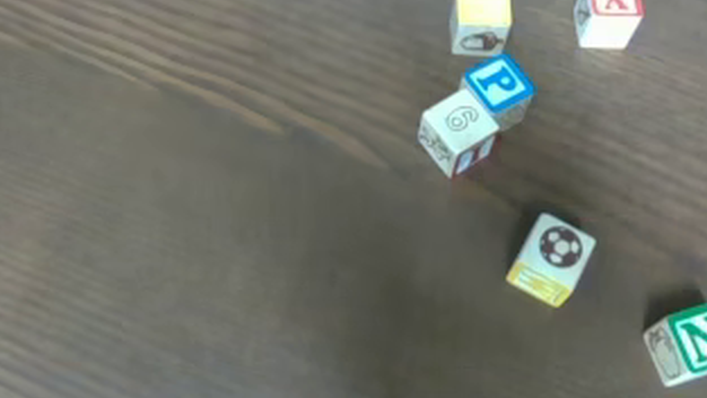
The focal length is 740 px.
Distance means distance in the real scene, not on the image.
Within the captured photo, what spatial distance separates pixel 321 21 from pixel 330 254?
14.8 centimetres

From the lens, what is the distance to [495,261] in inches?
14.91

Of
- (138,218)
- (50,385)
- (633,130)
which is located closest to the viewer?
(50,385)

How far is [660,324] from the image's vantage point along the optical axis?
341 millimetres

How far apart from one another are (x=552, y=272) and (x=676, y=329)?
0.209 feet

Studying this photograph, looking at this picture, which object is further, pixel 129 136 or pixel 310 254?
pixel 129 136

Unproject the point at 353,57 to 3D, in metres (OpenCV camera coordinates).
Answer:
(0.001, -0.083, 0.431)

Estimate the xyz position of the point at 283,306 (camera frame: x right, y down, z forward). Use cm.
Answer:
(-3.4, 5.3, 36.7)

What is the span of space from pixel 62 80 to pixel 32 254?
103mm

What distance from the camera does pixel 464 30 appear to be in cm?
41.2

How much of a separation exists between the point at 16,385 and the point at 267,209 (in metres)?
0.14

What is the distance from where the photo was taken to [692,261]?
38.0cm

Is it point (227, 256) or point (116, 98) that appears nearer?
point (227, 256)

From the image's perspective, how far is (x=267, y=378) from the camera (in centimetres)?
35.3

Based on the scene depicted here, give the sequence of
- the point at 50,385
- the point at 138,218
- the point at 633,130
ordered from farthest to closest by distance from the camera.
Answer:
the point at 633,130
the point at 138,218
the point at 50,385

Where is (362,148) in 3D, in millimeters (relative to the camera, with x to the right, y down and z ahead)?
(6, -28, 406)

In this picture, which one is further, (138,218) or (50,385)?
(138,218)

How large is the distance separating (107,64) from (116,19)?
3.2 cm

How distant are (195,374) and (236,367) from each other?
19 mm

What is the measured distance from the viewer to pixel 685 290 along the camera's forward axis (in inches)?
14.66

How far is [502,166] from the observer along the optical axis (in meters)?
0.40

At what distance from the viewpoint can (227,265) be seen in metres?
0.38

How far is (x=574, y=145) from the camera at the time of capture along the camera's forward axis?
40.9cm
